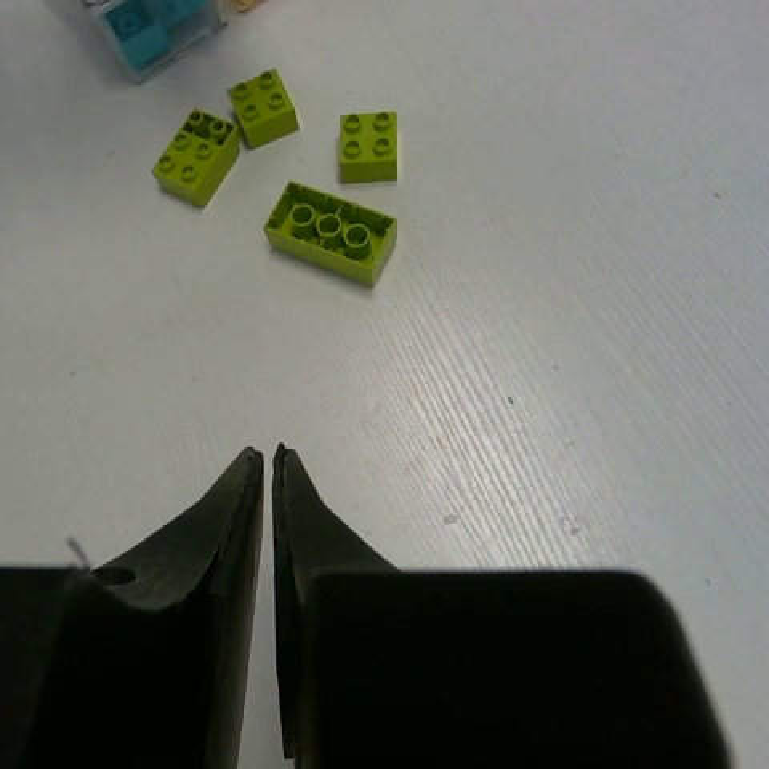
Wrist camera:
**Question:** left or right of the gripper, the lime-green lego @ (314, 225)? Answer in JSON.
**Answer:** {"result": "right"}

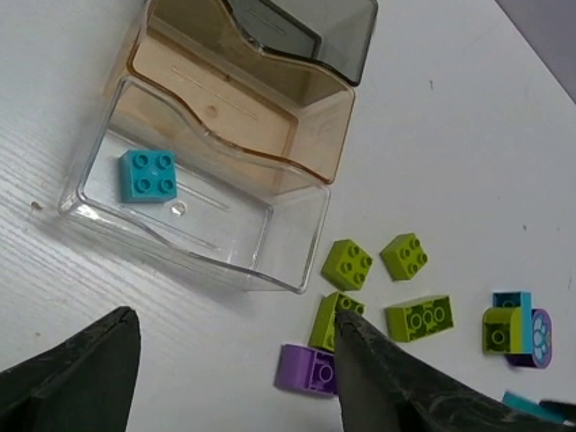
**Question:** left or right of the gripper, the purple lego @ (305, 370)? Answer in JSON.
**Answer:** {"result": "right"}

